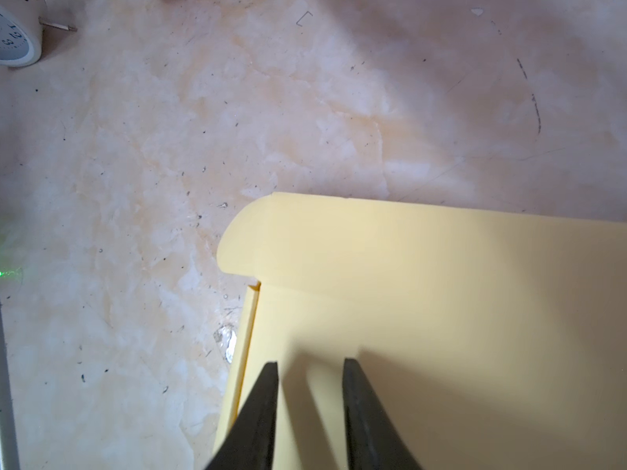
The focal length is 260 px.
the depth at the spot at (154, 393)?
0.157 metres
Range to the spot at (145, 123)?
0.202 metres
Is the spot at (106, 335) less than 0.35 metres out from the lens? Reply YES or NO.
YES
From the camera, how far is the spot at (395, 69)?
0.170 metres
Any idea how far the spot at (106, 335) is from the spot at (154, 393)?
0.051 metres
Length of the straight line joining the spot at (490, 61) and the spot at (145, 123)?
0.242 metres
